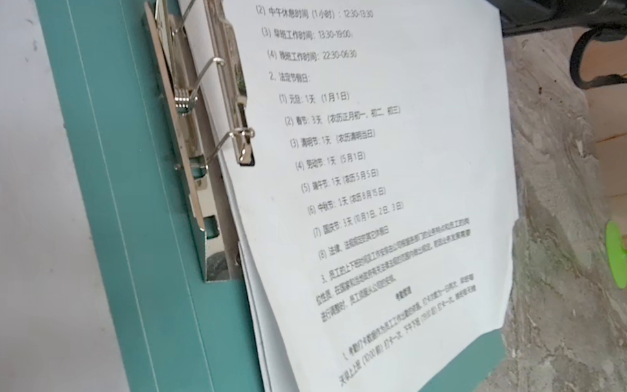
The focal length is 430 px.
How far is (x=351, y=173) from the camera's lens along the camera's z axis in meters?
0.223

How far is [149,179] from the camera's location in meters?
0.145

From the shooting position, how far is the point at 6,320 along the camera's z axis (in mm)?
103

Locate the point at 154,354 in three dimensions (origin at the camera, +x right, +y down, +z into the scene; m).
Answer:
(-0.053, 0.049, 0.132)

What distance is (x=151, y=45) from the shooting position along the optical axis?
0.513ft

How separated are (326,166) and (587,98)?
597 mm

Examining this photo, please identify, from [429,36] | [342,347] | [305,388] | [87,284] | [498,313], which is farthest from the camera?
[498,313]

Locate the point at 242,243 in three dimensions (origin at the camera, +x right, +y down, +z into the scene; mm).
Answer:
(-28, 18, 165)

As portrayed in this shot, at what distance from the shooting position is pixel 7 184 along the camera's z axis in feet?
0.361

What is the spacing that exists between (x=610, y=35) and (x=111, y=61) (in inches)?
12.18

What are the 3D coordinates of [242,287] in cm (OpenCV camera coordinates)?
(-2.9, 3.4, 16.5)

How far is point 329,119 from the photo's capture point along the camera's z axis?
218 millimetres

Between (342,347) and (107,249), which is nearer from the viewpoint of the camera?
(107,249)

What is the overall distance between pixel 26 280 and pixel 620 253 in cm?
64.9

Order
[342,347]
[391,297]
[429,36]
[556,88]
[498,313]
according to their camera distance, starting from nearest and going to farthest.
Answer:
1. [342,347]
2. [391,297]
3. [429,36]
4. [498,313]
5. [556,88]

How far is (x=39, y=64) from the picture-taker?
124mm

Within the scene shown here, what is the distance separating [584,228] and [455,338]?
12.60 inches

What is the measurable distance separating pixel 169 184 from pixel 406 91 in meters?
0.160

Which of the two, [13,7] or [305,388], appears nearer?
[13,7]

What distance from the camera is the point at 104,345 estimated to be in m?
0.119

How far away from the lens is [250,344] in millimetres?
163

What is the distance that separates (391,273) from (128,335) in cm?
14.6

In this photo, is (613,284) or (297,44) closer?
(297,44)
